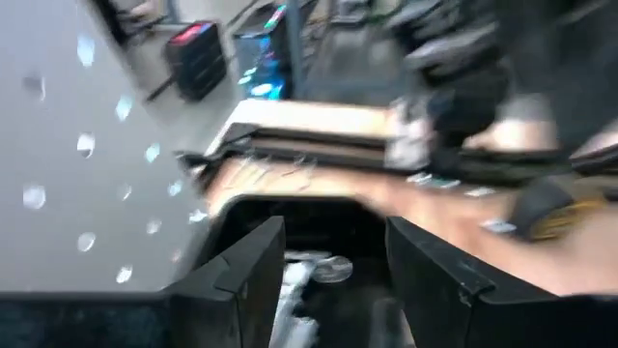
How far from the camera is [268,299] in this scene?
81 millimetres

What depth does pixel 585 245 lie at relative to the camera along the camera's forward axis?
0.393 m

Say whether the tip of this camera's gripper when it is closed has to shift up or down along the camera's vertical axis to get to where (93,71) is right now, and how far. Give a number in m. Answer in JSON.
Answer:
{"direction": "up", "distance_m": 0.057}

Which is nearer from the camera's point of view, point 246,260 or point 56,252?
point 246,260

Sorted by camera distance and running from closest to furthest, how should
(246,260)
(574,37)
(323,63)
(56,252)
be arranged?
(246,260)
(56,252)
(574,37)
(323,63)

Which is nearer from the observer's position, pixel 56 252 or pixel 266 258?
pixel 266 258

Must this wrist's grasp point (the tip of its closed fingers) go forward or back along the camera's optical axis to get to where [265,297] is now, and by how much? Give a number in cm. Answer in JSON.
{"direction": "back", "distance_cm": 3.3}

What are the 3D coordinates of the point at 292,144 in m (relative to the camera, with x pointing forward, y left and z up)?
(0.558, 0.034, 0.057)

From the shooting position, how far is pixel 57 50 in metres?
0.100

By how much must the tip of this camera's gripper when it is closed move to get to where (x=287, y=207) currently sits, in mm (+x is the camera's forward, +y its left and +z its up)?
(86, 25, 0)

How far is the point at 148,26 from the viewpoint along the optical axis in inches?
129.19

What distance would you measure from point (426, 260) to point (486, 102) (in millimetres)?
375

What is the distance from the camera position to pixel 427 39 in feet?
0.632

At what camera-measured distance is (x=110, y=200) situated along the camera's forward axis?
0.117 m

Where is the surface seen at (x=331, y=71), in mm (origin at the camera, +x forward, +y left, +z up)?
(2213, -146, 746)

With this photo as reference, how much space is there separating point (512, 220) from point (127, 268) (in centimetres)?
44.0

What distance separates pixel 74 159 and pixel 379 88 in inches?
80.60

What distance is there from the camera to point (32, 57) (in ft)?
0.306

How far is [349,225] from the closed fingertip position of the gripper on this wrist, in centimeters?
8.8

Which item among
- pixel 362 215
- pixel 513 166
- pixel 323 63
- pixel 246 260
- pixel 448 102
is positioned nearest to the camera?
pixel 246 260

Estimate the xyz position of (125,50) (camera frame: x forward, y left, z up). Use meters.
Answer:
(3.021, 1.816, 1.226)

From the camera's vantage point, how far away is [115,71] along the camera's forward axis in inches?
4.72

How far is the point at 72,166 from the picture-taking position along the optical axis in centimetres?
10.4

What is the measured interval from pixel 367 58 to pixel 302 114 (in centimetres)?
189.7

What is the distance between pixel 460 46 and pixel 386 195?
313mm

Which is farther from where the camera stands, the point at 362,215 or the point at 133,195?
the point at 362,215

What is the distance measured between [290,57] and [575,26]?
192.3 cm
